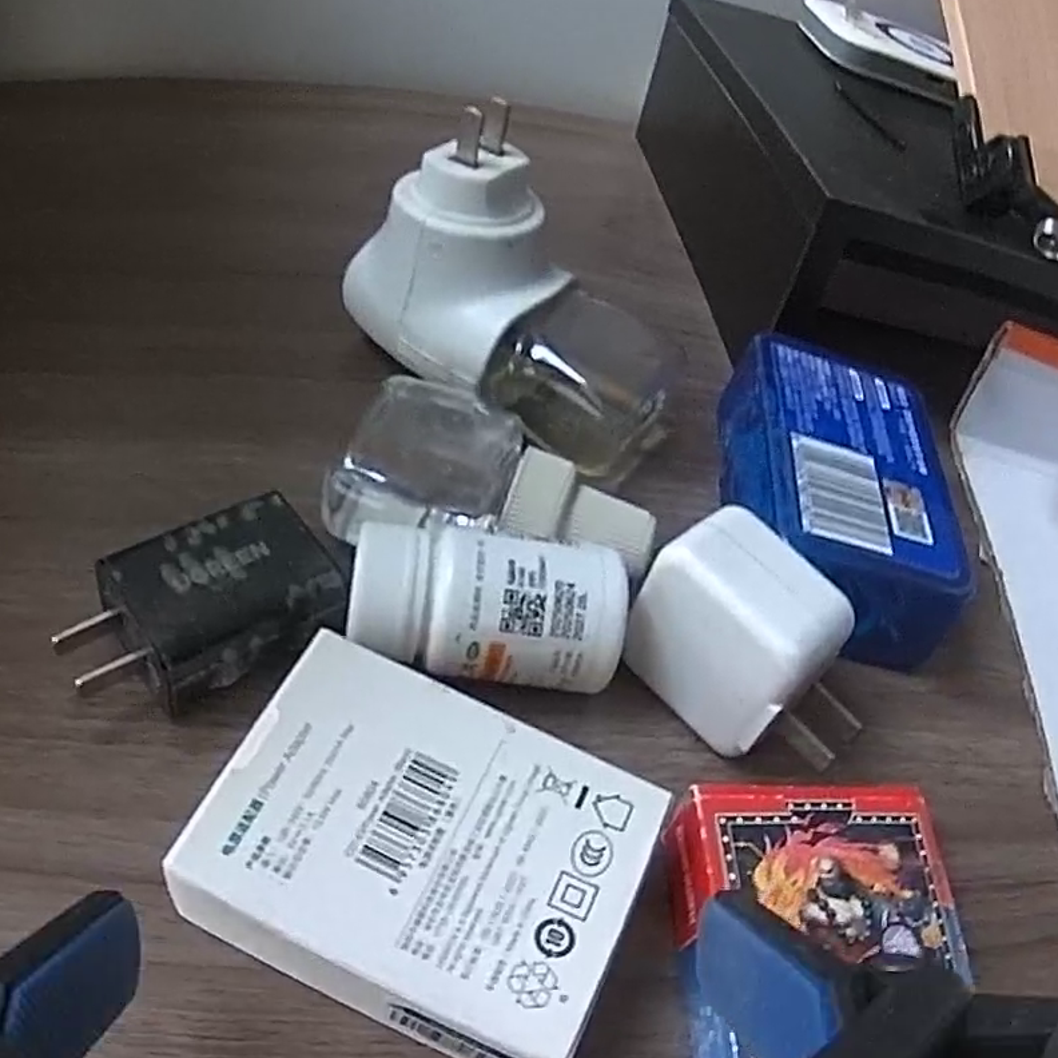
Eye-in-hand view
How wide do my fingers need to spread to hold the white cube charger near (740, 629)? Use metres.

0.042 m

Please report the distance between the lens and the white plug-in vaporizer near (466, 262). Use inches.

9.5 in

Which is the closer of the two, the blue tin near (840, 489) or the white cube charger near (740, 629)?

the white cube charger

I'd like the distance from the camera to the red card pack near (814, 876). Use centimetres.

18.7 cm

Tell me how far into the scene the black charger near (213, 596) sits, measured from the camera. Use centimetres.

20.4 cm

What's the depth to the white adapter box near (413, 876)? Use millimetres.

170 mm

